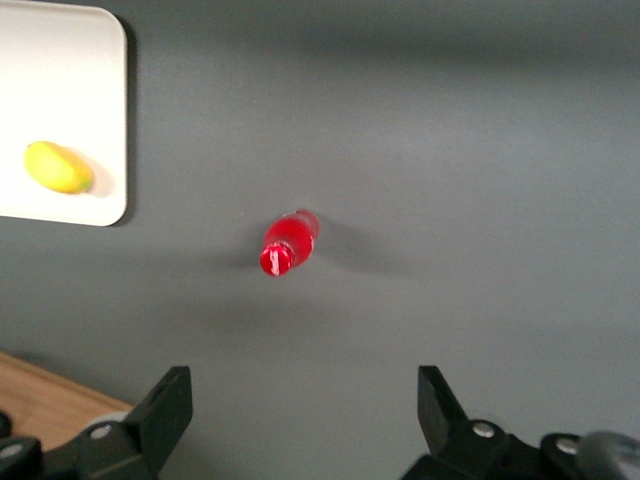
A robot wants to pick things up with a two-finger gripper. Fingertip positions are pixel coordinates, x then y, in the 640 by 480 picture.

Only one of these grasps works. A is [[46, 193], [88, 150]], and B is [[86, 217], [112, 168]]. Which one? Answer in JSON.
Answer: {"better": "A", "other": "misses"}

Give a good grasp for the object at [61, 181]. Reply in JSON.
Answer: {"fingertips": [[40, 139], [90, 195]]}

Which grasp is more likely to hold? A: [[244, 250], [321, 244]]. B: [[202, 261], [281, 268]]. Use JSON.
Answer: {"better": "A", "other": "finger_hits_object"}

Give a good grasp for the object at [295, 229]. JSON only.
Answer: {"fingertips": [[260, 231], [309, 266]]}

